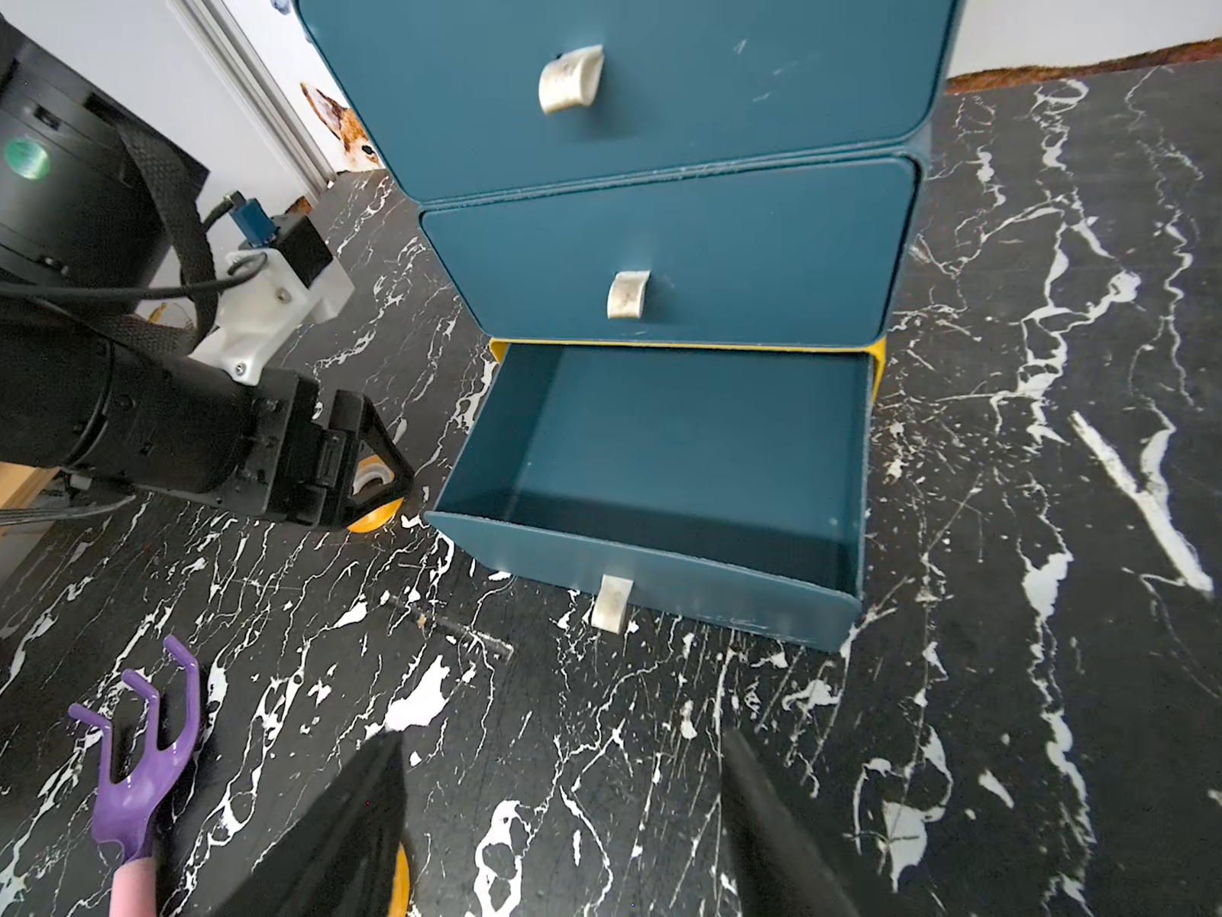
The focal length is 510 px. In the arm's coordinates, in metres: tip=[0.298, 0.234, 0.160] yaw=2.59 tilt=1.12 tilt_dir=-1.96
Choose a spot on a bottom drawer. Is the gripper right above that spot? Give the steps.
Bottom drawer: pixel (670, 469)
Going straight down, the gripper lands at: (684, 816)
Error right in the picture ≈ 0.013 m (measured parallel to the ground, though from here the point appears left of the landing spot)
Error up in the picture ≈ 0.152 m
Picture right, in the arm's axes = (cos(yaw), sin(yaw)) = (cos(2.59), sin(2.59)) = (-0.852, 0.524)
Picture up, in the arm's axes = (-sin(yaw), cos(yaw)) = (-0.524, -0.852)
Move = error right × picture right + error up × picture up = 0.013 × (-0.852, 0.524) + 0.152 × (-0.524, -0.852) = (-0.091, -0.123) m
Goal = tip + move = (0.298, 0.234) + (-0.091, -0.123) = (0.207, 0.111) m
Length of the move = √((-0.091)² + (-0.123)²) = 0.153 m
Lined up (within 0.02 m)? 0.153 ≥ 0.02, so no
